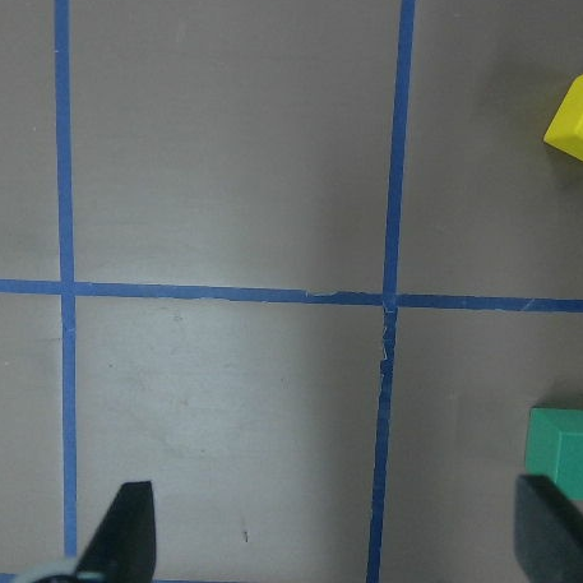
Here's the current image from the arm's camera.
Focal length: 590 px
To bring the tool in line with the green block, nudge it right.
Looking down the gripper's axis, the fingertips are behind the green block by 24 cm.
